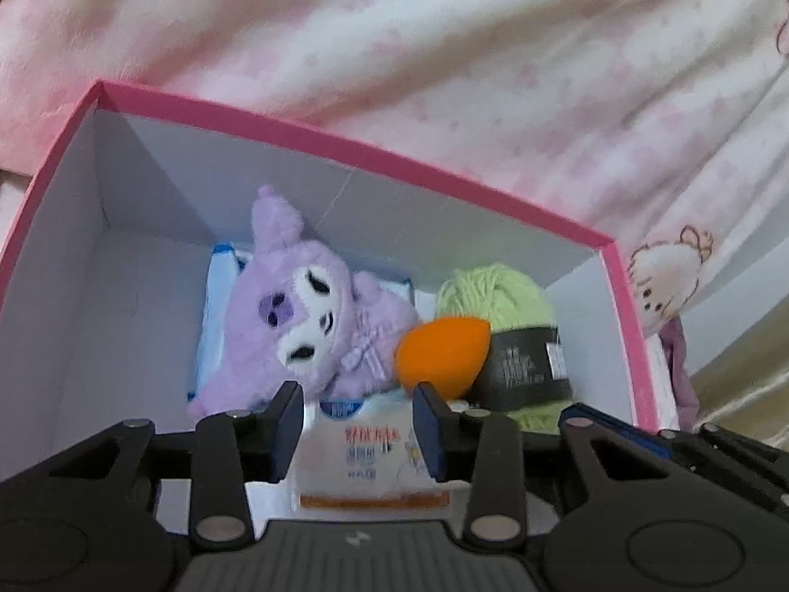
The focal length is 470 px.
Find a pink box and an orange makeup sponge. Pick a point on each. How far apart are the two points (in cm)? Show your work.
Pink box: pixel (87, 333), depth ≈ 21.1 cm
Orange makeup sponge: pixel (445, 350), depth ≈ 21.0 cm
Difference across the image ≈ 17.9 cm
Depth difference = 21.1 − 21.0 = 0.1 cm
Total distance = √(difference across the image² + depth difference²) = √(17.9² + 0.1²) = 17.9 cm
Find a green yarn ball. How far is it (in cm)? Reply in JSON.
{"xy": [498, 294], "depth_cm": 24.5}
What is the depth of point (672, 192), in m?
0.249
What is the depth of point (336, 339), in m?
0.211
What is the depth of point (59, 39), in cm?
14.3
